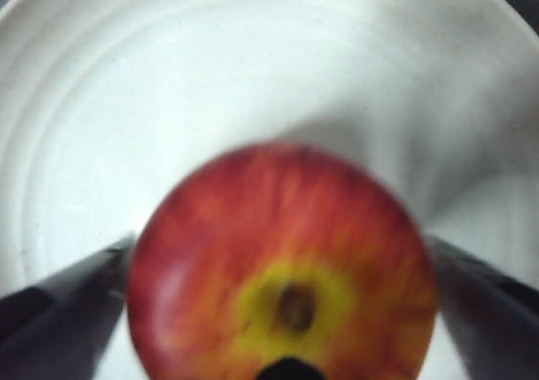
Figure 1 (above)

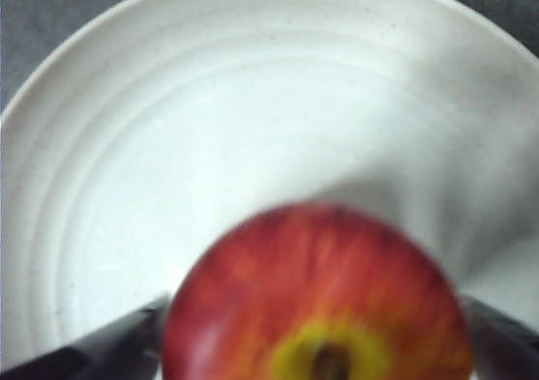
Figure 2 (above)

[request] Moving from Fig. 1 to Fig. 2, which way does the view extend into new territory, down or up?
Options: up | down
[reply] up
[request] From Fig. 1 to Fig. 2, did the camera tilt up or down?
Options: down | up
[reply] up
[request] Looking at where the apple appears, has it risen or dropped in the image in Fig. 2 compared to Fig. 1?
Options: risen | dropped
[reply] dropped
